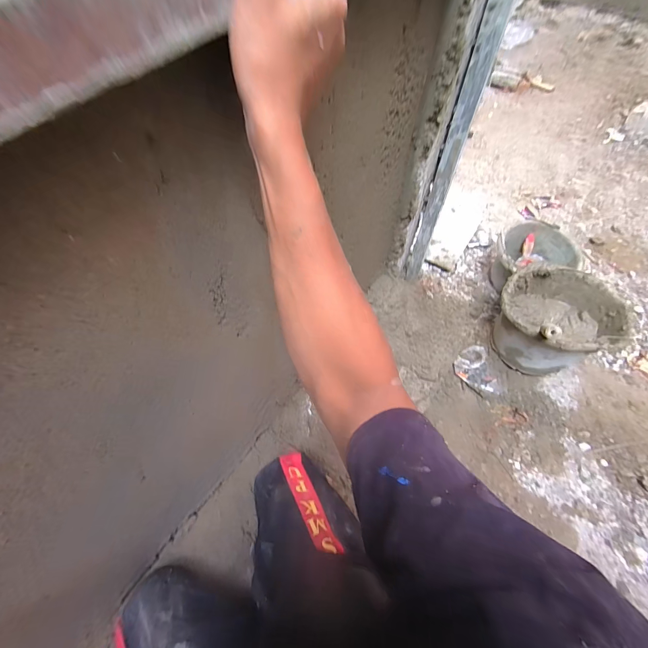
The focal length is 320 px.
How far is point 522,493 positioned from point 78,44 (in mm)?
1031

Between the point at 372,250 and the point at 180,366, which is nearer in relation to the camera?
the point at 180,366

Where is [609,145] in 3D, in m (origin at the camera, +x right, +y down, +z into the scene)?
(1.250, -0.782, 1.402)

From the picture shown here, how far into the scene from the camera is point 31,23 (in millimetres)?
146

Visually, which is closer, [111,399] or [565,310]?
[111,399]

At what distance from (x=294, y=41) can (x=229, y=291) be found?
0.888 ft

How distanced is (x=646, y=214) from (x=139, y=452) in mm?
1768

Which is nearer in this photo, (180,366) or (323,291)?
(323,291)

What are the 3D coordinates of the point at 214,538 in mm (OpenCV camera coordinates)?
(-243, 476, 710)

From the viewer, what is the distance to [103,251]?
0.256 metres

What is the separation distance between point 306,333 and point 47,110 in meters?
0.211

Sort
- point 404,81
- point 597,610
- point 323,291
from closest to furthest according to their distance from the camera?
point 597,610 → point 323,291 → point 404,81

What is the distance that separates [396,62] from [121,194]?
0.430 m

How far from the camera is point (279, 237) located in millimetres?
264

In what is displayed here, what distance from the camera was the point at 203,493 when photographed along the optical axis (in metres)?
0.701

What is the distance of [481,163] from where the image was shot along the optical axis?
55.00 inches

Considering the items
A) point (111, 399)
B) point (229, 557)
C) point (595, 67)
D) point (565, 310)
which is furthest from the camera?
point (595, 67)

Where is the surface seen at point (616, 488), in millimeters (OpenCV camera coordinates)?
(705, 395, 772)

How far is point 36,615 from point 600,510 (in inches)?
42.35

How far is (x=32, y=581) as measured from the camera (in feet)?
1.256

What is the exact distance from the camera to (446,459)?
22.8 centimetres

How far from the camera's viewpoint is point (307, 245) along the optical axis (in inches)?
10.23

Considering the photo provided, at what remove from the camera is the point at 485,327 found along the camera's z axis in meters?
0.985
